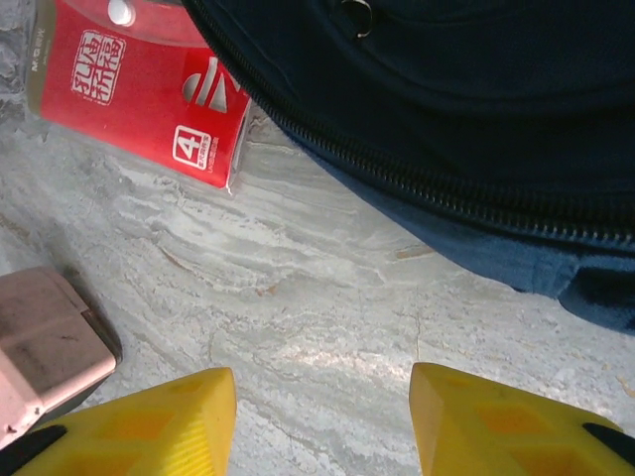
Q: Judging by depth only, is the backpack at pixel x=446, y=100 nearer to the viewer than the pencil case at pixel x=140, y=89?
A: Yes.
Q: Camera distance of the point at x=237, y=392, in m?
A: Around 0.209 metres.
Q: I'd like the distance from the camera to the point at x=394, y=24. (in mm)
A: Around 155 millimetres.
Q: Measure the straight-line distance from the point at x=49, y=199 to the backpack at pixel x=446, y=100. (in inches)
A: Around 10.0 inches.
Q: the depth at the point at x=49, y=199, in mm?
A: Around 255 millimetres.
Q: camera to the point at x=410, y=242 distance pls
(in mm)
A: Around 164 millimetres.
